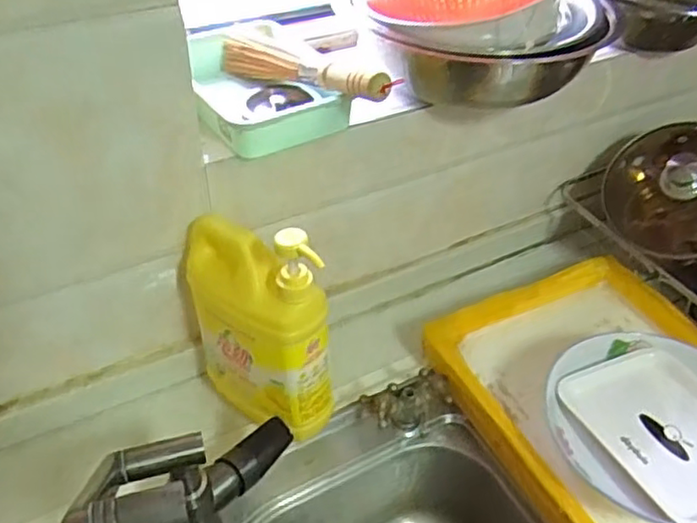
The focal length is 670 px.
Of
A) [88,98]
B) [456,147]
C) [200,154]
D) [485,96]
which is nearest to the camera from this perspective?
[88,98]

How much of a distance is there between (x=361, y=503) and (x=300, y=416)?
157mm

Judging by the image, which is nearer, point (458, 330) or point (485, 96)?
point (485, 96)

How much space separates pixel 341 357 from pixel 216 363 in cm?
17.3

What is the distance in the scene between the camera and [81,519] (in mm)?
369

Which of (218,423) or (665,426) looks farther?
(218,423)

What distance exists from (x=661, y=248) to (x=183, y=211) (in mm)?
683

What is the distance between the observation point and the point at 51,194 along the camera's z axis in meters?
0.564

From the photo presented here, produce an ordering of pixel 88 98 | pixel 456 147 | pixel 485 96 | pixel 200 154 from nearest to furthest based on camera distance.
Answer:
1. pixel 88 98
2. pixel 200 154
3. pixel 485 96
4. pixel 456 147

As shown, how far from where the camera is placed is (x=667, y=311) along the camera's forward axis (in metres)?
0.793

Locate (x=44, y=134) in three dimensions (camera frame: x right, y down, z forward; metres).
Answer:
(-0.238, -0.099, 0.534)

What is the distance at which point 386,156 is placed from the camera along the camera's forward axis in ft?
2.383

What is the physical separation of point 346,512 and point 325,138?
0.405 m

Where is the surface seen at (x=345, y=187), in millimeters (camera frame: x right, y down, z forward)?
(-3, -80, 720)

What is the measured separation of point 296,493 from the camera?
690 mm

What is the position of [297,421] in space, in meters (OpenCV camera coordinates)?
(-0.049, 0.155, 0.653)

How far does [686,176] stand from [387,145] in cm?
36.6

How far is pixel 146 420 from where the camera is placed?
72.0cm

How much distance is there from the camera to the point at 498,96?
695mm

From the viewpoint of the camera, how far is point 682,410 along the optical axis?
645mm

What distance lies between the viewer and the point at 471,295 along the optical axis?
2.898ft

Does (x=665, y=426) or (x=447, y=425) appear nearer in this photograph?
(x=665, y=426)

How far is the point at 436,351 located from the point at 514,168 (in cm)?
25.7
